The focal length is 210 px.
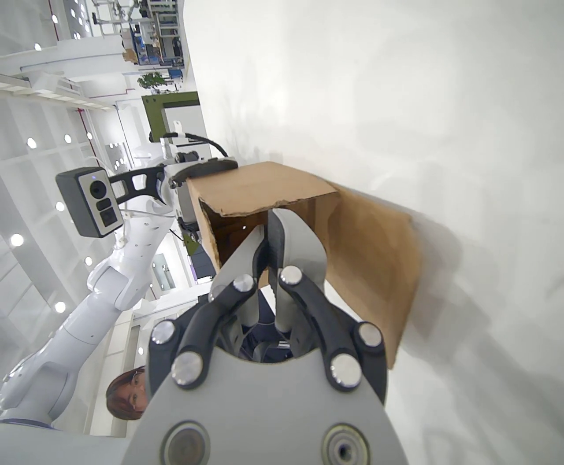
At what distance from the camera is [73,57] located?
365.2cm

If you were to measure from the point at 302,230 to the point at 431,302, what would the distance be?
63 millimetres

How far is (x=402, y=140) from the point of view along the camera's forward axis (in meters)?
0.076

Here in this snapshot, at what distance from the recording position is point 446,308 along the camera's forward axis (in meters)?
0.076

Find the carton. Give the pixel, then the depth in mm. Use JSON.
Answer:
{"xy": [265, 186], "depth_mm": 136}

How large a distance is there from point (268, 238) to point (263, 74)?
144 mm

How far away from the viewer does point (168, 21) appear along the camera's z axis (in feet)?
11.714

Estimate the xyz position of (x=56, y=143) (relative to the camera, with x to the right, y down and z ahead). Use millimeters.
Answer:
(-5260, -1806, 4594)

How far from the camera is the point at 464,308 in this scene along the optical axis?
6.9 centimetres

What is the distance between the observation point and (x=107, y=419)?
3315 millimetres

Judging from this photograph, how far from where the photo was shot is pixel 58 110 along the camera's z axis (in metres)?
4.801

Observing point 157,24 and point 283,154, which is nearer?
point 283,154

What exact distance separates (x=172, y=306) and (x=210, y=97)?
5939mm

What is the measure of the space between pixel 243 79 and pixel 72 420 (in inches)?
219.91

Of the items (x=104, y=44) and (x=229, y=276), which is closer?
(x=229, y=276)

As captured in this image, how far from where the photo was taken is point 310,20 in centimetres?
10.2

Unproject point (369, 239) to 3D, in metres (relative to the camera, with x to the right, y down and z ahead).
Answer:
(0.046, 0.010, 0.103)

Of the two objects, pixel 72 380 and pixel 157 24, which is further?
pixel 157 24
